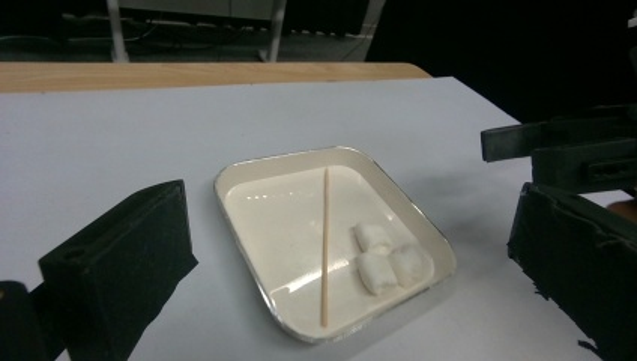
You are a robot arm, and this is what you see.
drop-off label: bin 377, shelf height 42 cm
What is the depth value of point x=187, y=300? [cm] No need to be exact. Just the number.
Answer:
19
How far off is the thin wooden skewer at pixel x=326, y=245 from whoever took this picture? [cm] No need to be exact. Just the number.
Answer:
24
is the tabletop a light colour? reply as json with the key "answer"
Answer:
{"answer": "yes"}
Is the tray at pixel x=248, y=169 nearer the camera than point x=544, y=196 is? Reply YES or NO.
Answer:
NO
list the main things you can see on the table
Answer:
tray, wooden stick, white marshmallow-like pieces
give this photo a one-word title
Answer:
snacktime
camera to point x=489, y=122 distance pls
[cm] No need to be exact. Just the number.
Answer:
49
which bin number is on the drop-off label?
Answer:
the drop-off label says bin 377.
